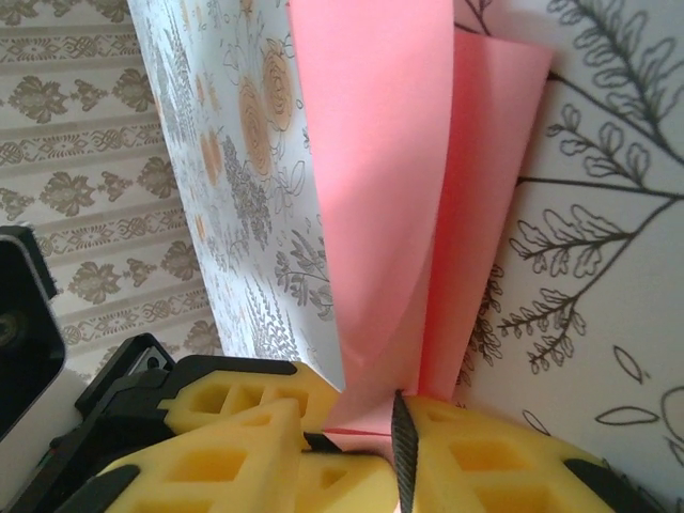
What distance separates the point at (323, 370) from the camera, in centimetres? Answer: 18.2 centimeters
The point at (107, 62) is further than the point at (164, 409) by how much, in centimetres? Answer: 52.7 centimeters
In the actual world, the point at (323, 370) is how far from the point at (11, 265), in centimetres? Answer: 12.0 centimeters
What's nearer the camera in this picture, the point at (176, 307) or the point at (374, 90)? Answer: The point at (374, 90)
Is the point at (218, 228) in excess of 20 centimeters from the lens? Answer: Yes
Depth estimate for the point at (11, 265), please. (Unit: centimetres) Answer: 9.7 centimeters
